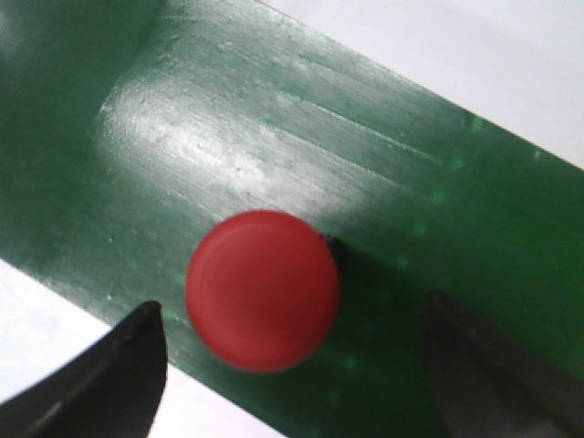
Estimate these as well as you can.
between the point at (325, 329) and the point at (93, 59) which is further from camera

The point at (93, 59)

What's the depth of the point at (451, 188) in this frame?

Roughly 17.5 cm

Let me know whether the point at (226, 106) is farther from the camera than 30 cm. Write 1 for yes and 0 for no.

0

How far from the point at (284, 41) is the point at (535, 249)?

Roughly 12.7 cm

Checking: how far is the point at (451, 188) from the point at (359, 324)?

Roughly 6.4 cm

